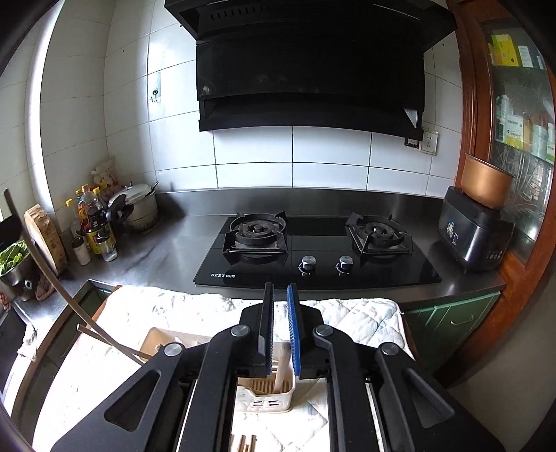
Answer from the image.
- Which is the more faraway one, the white quilted cloth seen at (173, 306) or the pale stick seen at (280, 377)?
- the white quilted cloth
- depth of the surface at (414, 139)
- 66.0 cm
- whether the black gas hob seen at (312, 243) is farther from the viewer than the surface at (213, 222)
(yes/no)
- no
